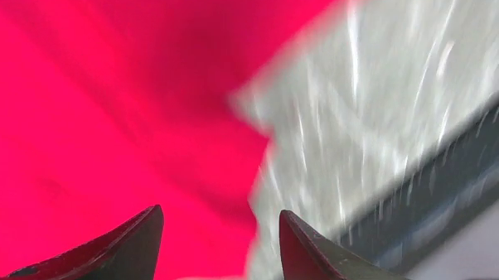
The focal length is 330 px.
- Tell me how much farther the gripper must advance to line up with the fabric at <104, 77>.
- 8.3 centimeters
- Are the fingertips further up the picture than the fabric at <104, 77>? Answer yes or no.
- no
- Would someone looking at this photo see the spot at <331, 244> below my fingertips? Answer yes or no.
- yes
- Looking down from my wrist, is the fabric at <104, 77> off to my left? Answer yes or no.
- yes
